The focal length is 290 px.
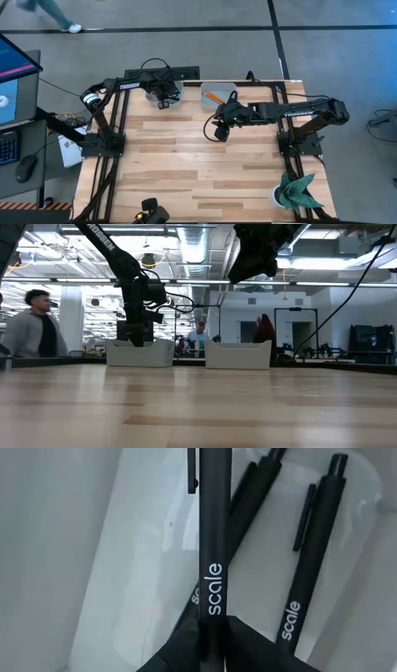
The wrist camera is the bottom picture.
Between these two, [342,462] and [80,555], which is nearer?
[342,462]

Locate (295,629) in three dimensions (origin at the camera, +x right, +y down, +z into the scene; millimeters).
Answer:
(46, 33, 137)

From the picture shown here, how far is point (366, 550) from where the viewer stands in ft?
0.445

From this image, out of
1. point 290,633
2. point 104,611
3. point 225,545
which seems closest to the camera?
point 225,545

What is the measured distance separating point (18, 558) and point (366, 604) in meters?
0.159

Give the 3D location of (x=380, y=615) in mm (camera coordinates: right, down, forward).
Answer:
(86, 27, 137)

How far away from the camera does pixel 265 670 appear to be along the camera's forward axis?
0.065 metres

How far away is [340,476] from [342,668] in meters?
0.092

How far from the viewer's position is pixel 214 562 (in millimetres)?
91

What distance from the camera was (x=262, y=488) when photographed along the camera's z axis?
13.5cm

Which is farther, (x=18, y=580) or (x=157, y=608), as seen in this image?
(x=157, y=608)

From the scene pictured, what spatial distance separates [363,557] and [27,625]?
161mm

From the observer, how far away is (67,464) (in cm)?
13.3

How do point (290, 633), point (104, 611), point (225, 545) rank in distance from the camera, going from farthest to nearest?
point (104, 611) > point (290, 633) > point (225, 545)

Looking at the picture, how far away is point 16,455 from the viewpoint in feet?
0.352

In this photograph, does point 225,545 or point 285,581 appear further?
point 285,581

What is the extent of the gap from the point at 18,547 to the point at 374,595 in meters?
0.161

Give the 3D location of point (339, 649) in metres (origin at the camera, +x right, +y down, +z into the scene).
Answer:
(0.070, 0.045, 0.142)

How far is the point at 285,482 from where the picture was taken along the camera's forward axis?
13.7 centimetres

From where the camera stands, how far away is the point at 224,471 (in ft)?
0.287

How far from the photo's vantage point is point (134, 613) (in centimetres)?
15.8

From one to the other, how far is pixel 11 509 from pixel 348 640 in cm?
16.1

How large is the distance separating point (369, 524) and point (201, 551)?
0.291 feet
